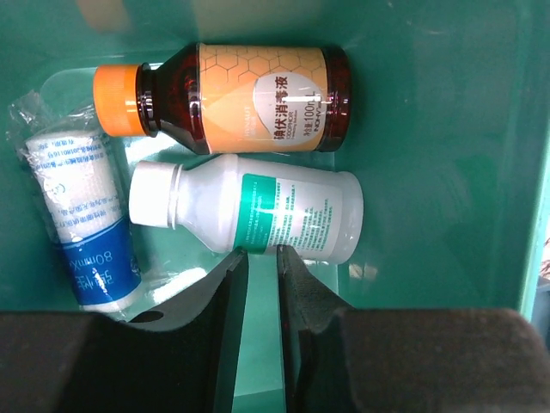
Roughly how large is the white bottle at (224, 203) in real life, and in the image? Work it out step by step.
Actual span ≈ 9.6 cm
Edge pixels: (129, 194), (362, 216)
Span in pixels = sqrt((362 - 129)^2 + (216 - 194)^2) = 234 px
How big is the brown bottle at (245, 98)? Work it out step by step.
Actual span ≈ 9.5 cm
Edge pixels: (94, 98), (349, 98)
Span in pixels = 349 - 94 = 255 px
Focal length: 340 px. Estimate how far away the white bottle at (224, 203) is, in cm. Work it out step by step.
Distance from the camera = focal length * actual span / span in pixels = 340 * 9.6 / 234 = 13.9 cm
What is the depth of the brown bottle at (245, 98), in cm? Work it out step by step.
Distance from the camera = focal length * actual span / span in pixels = 340 * 9.5 / 255 = 12.7 cm
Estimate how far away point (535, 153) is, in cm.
6.3
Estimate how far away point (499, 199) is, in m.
0.074
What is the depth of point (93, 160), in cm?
14.3
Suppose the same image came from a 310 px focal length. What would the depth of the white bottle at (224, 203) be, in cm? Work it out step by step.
Distance from the camera = focal length * actual span / span in pixels = 310 * 9.6 / 234 = 12.7 cm
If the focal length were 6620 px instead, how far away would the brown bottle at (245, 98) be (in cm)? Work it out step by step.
Distance from the camera = focal length * actual span / span in pixels = 6620 * 9.5 / 255 = 246.6 cm
